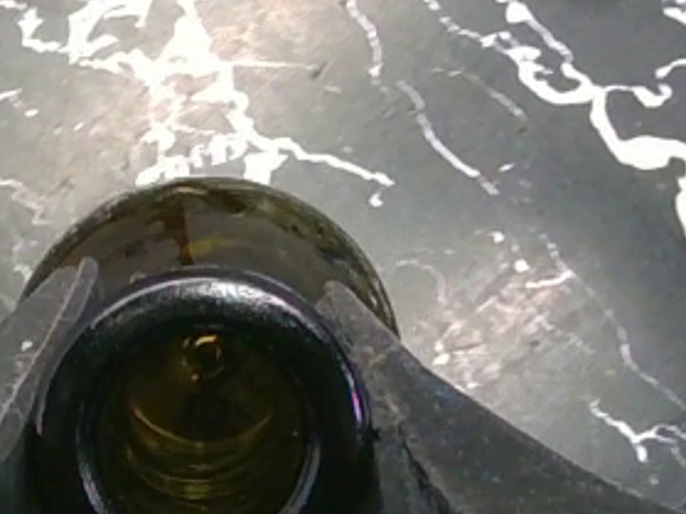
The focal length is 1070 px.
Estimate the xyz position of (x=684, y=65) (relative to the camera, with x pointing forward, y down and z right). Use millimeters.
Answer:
(408, -72, 126)

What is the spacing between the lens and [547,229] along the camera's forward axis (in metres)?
0.40

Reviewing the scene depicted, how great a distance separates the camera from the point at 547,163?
0.40 meters

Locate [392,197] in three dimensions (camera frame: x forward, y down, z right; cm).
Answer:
(39.0, -2.2, 1.7)

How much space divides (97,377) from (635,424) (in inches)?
13.15

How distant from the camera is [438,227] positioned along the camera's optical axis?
39.3cm

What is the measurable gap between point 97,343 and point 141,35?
0.28 metres

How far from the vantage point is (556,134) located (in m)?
0.40

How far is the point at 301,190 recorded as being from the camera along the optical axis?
38.5 centimetres

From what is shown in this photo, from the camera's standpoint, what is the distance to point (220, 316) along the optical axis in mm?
110

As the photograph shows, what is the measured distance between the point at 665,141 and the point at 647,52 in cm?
3.4

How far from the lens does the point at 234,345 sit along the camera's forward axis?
0.12m

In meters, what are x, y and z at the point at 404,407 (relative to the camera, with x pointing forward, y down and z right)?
(0.101, 0.014, 0.005)

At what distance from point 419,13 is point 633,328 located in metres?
0.14

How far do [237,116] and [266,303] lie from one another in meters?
0.28

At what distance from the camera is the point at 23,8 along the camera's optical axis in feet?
1.21

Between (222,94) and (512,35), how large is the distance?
0.360 feet

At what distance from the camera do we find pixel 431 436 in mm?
93
